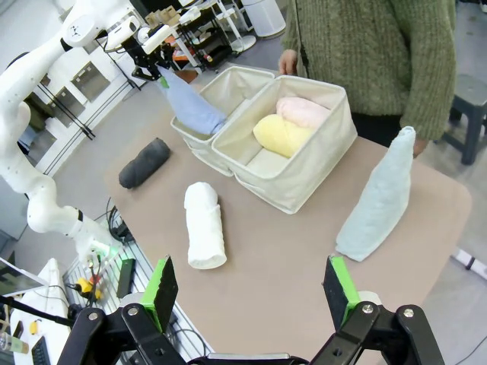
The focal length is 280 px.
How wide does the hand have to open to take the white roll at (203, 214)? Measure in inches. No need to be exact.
3in
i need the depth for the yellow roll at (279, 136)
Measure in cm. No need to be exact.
67cm
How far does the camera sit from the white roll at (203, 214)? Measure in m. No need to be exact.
0.63m
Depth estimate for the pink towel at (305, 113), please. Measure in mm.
659mm
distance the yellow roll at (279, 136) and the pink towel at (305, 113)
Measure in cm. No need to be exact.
9cm
